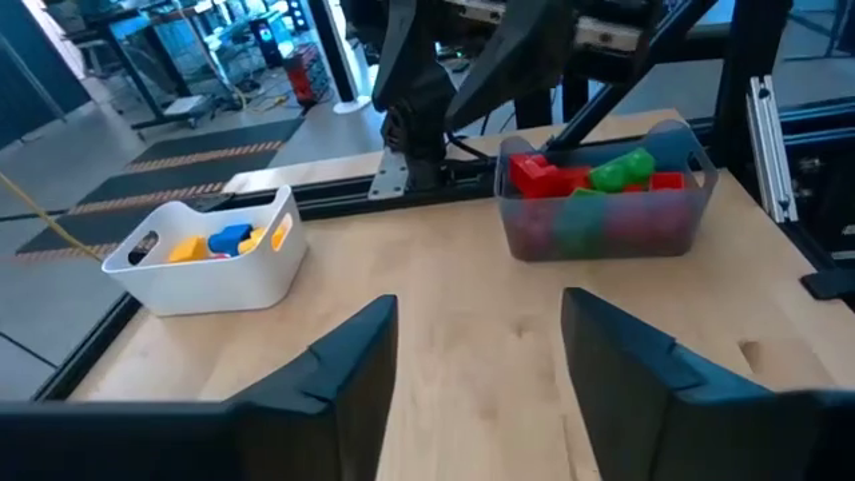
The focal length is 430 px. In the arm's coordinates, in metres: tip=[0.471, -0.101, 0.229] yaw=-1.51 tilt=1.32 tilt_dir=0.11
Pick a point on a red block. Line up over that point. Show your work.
Red block: at (665, 179)
Where the gripper would land: below the picture
Gap right in the picture ≈ 0.201 m
Gap up in the picture ≈ 0.322 m
Picture right, in the arm's axes = (cos(yaw), sin(yaw)) = (cos(-1.51), sin(-1.51)) = (0.061, -0.998)
Picture up, in the arm's axes = (-sin(yaw), cos(yaw)) = (0.998, 0.061)
Move = gap right × picture right + gap up × picture up = 0.201 × (0.061, -0.998) + 0.322 × (0.998, 0.061) = (0.334, -0.181) m
New position = tip + move = (0.471, -0.101) + (0.334, -0.181) = (0.805, -0.282) m
Distance to move = √(0.334² + (-0.181)²) = 0.380 m
Lined up before the move (within 0.02 m)? 0.380 ≥ 0.02, so no
